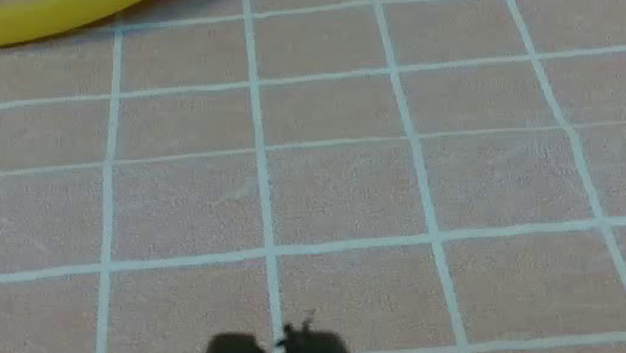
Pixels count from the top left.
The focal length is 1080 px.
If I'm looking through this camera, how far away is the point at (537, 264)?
30.5 cm
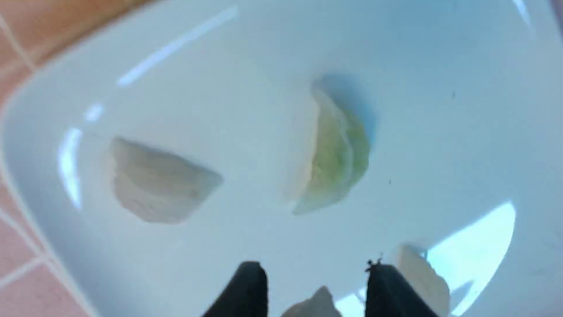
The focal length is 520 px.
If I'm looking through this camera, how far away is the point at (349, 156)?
22.8 cm
